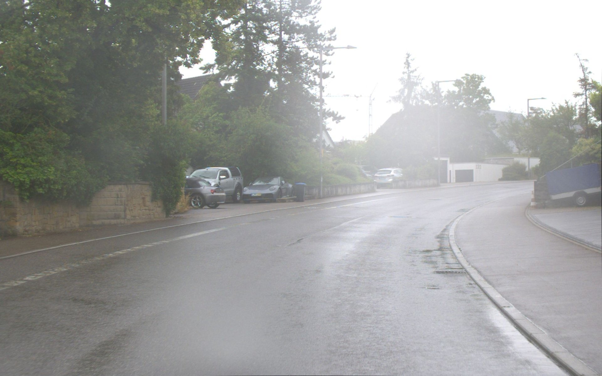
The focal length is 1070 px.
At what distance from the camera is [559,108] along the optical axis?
1924 inches

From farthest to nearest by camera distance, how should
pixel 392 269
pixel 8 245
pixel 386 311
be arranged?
pixel 8 245
pixel 392 269
pixel 386 311

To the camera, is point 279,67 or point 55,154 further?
point 279,67

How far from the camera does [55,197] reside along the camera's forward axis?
951 inches

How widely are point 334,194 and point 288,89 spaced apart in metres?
8.04

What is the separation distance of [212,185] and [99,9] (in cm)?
1811

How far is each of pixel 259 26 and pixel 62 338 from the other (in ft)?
174

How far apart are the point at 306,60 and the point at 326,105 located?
13743mm

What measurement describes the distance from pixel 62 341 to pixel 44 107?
54.0ft

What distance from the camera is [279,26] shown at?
6241 centimetres

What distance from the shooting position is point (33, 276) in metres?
15.0

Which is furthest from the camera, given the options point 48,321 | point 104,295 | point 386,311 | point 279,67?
point 279,67

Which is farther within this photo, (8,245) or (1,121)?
(1,121)

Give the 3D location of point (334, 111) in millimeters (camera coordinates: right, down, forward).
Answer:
(2148, -4396, 65150)

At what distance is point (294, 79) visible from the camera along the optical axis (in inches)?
2549

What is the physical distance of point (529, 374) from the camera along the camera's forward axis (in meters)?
8.19

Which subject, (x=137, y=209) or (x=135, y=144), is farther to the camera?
(x=137, y=209)

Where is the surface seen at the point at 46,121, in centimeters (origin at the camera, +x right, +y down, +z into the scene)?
(-589, -145, 2510)

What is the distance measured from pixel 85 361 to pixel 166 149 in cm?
2275

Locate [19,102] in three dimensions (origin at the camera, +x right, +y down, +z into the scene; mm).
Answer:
(-6110, -1782, 23524)

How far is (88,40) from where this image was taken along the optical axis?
83.6 ft

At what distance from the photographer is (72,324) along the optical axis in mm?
10551

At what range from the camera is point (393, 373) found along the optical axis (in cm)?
826
